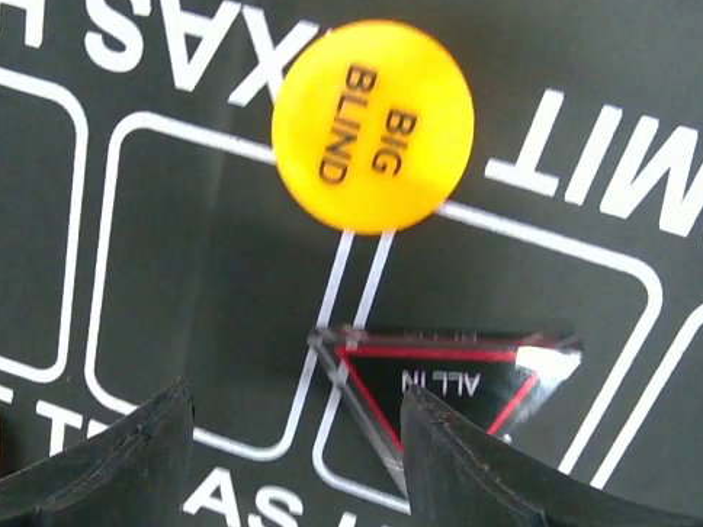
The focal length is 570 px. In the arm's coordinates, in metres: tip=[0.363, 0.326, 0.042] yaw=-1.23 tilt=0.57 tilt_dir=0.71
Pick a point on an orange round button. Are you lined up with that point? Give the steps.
Orange round button: pixel (372, 128)
Spot straight below the gripper: (311, 367)
Error right in the picture ≈ 0.016 m
Error up in the picture ≈ 0.068 m
Picture right, in the arm's axes = (cos(yaw), sin(yaw)) = (cos(-1.23), sin(-1.23)) = (0.334, -0.942)
Picture up, in the arm's axes = (-sin(yaw), cos(yaw)) = (0.942, 0.334)
Move = error right · picture right + error up · picture up = 0.016 · (0.334, -0.942) + 0.068 · (0.942, 0.334) = (0.069, 0.008) m
Target = tip + move = (0.363, 0.326) + (0.069, 0.008) = (0.432, 0.334) m
Length of the move = √(0.069² + 0.008²) = 0.069 m
Lined up (within 0.02 m)? 0.069 ≥ 0.02, so no
